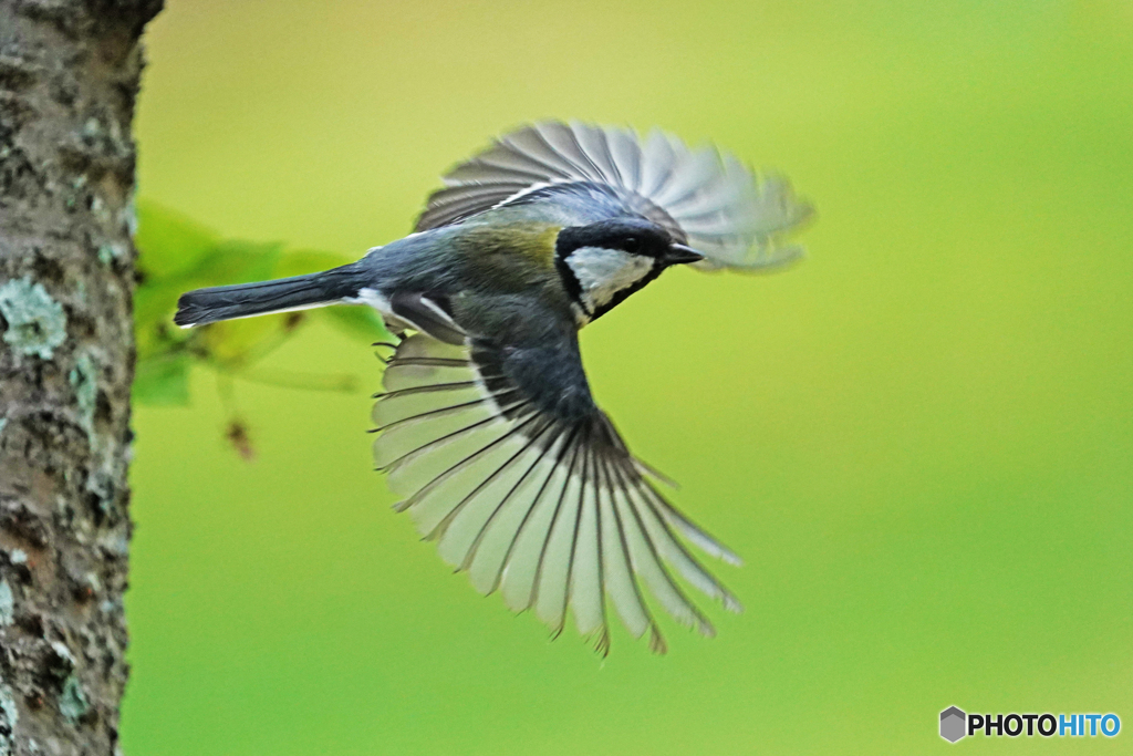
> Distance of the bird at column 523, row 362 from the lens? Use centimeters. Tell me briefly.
From the lens, the bird at column 523, row 362 is about 41.5 centimeters away.
